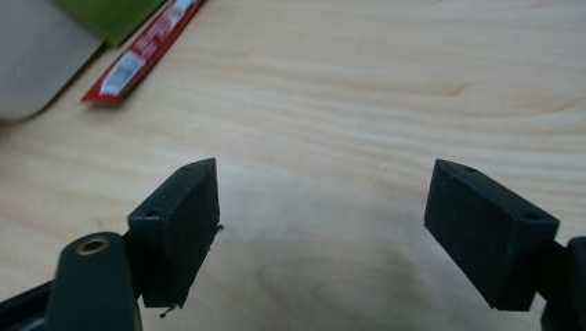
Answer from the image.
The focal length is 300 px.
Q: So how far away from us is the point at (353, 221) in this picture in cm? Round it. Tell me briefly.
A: About 12 cm.
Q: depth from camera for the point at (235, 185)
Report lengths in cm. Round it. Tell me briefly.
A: About 14 cm from the camera.
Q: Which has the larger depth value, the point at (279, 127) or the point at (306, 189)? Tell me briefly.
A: Looks like the point at (279, 127).
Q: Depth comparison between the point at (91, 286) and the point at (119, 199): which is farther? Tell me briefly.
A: The point at (119, 199).
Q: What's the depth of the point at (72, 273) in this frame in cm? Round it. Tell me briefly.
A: 5 cm, roughly.
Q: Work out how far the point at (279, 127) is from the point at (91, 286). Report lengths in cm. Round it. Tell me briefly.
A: Roughly 12 cm in a straight line.
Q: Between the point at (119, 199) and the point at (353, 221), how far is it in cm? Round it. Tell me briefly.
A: Roughly 11 cm in a straight line.
